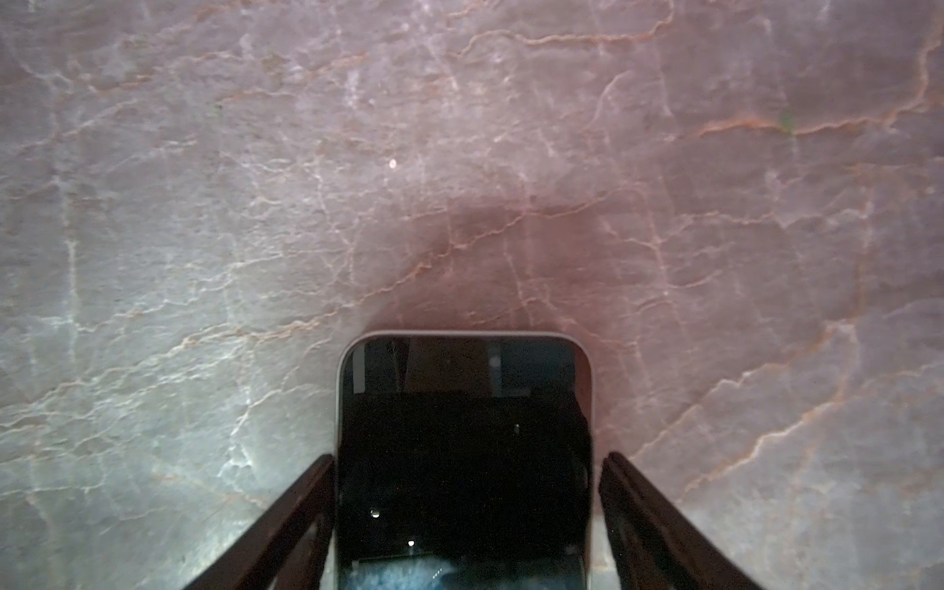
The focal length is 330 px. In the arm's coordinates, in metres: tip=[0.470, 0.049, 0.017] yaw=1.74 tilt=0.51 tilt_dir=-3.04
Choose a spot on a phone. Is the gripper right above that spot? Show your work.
Phone: pixel (464, 434)
Going straight down, the gripper lands at: (462, 476)
Offset right in the picture ≈ 0.000 m
Offset up in the picture ≈ 0.013 m
Picture right, in the arm's axes = (cos(yaw), sin(yaw)) = (cos(1.74), sin(1.74)) = (-0.168, 0.986)
Picture up, in the arm's axes = (-sin(yaw), cos(yaw)) = (-0.986, -0.168)
Move = offset right · picture right + offset up · picture up = 0.000 · (-0.168, 0.986) + 0.013 · (-0.986, -0.168) = (-0.013, -0.002) m
Target = tip + move = (0.470, 0.049) + (-0.013, -0.002) = (0.457, 0.047) m
Distance to move = √((-0.013)² + (-0.002)²) = 0.013 m
Lined up (within 0.02 m)? 0.013 < 0.02, so yes
